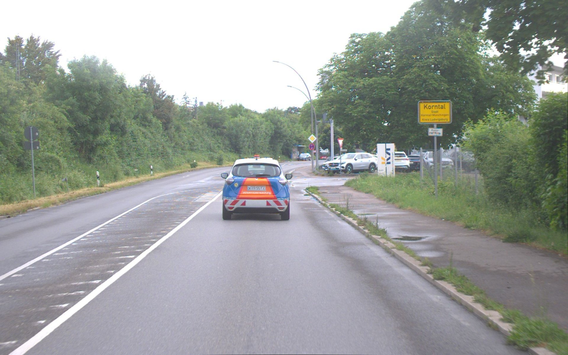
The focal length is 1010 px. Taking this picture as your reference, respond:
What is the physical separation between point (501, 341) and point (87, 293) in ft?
17.1

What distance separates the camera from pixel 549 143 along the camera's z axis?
19927mm

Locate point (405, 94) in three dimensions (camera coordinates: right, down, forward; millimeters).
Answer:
(6626, -4258, 54637)

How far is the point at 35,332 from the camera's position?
8999mm

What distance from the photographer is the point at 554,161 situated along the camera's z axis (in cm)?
2016

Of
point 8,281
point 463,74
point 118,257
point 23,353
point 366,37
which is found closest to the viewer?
point 23,353

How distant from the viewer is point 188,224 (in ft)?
78.7

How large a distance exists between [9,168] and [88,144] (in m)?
23.4

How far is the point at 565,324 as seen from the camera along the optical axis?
30.2 feet

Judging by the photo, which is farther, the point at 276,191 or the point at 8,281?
the point at 276,191

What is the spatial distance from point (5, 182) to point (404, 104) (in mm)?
23452

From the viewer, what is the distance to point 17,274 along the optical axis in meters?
13.8

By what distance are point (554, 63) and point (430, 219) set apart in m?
11.1

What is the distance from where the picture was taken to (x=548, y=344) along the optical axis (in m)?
7.98

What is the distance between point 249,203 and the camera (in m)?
24.5

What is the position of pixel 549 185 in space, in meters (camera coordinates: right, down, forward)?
(5.66, 0.25, 21.45)

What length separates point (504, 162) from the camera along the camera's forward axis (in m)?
24.2

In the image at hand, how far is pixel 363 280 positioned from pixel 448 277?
1.16 meters

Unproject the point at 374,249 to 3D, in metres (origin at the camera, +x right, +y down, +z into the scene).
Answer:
(1.59, 1.29, 17.41)

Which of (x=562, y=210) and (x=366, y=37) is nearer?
(x=562, y=210)

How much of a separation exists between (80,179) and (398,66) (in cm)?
1875

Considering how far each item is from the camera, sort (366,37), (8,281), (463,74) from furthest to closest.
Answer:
(366,37) > (463,74) > (8,281)
